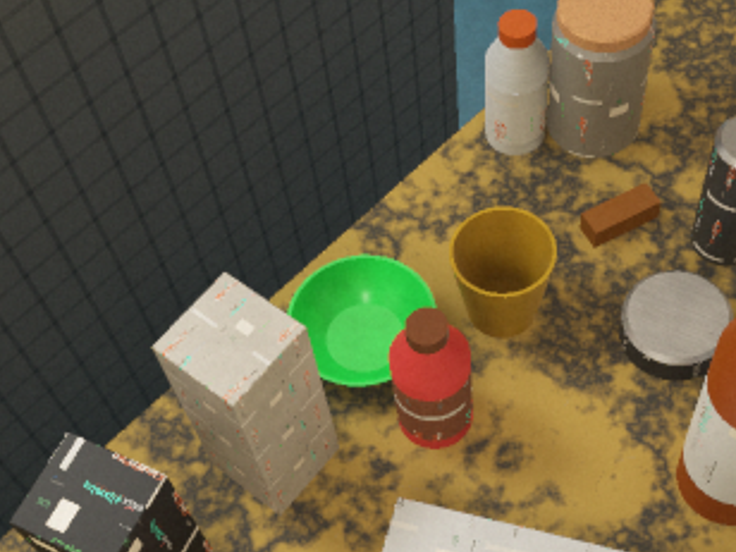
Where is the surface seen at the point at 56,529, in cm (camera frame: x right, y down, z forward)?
(-18.4, 14.9, 71.3)

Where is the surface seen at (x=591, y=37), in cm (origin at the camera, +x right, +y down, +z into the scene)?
(17.1, -18.1, 94.9)

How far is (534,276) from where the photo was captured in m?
0.979

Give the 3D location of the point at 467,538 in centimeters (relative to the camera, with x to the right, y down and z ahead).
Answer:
(6.9, 18.3, 83.8)

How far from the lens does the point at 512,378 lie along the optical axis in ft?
3.153

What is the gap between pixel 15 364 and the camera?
4.518 ft

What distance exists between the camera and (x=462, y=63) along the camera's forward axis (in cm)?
237.7

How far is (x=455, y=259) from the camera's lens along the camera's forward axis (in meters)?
0.938

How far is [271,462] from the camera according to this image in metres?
0.850

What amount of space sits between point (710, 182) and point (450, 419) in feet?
0.874

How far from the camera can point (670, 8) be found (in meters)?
1.150

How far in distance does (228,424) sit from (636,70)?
0.438 m

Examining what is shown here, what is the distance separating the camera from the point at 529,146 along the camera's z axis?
42.17 inches

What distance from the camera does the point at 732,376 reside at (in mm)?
731
